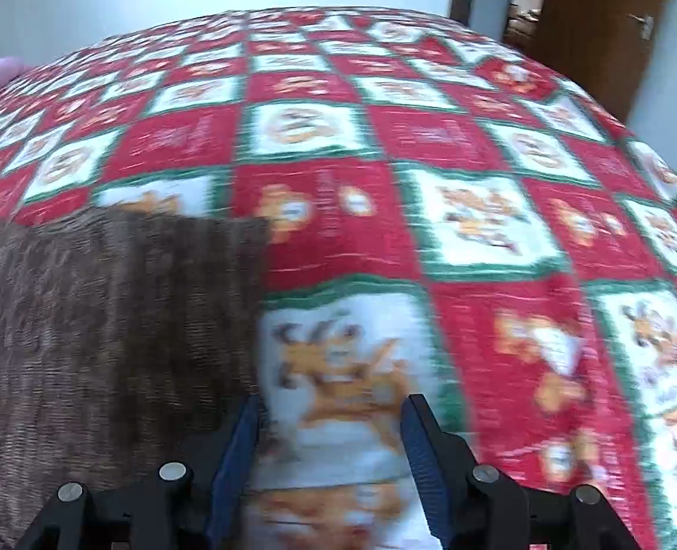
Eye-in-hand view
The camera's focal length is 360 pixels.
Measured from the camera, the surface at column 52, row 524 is 4.2 centimetres away.
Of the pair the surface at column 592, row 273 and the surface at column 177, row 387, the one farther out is the surface at column 592, row 273.
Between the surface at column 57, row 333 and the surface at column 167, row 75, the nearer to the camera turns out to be the surface at column 57, row 333.
